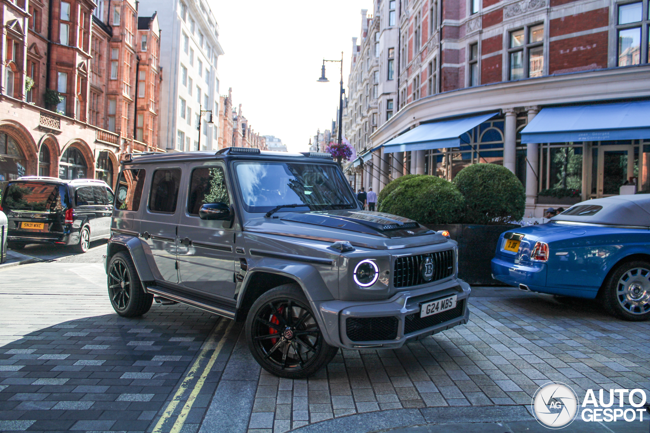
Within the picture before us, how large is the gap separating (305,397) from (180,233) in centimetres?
237

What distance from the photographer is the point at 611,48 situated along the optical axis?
1591cm

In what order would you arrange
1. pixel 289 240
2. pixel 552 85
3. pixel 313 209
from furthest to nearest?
pixel 552 85 > pixel 313 209 > pixel 289 240

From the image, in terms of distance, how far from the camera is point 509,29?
61.2ft

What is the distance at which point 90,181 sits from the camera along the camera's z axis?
1354 centimetres

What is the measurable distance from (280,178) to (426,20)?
2316cm

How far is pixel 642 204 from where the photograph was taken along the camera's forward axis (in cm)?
616

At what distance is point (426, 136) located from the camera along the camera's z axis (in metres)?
18.6

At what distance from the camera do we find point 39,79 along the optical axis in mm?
25672

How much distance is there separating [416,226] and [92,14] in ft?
113

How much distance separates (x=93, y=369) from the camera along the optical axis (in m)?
4.19

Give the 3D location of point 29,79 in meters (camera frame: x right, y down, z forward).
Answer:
(-15.46, -7.19, 23.75)

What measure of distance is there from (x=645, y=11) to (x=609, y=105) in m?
3.34

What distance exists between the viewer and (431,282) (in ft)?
13.4

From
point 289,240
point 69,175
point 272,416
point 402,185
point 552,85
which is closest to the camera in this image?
point 272,416

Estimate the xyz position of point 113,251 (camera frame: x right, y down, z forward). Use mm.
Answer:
(-2859, 474, 6129)

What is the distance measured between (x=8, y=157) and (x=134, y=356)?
2327cm

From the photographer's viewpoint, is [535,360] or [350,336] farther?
[535,360]

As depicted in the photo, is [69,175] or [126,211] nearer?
[126,211]

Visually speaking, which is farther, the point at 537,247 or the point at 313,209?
the point at 537,247

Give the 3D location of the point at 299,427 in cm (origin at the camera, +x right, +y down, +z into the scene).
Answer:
(-17, 147, 315)

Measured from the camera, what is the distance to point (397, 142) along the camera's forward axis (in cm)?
2056

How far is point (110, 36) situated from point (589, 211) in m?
38.4
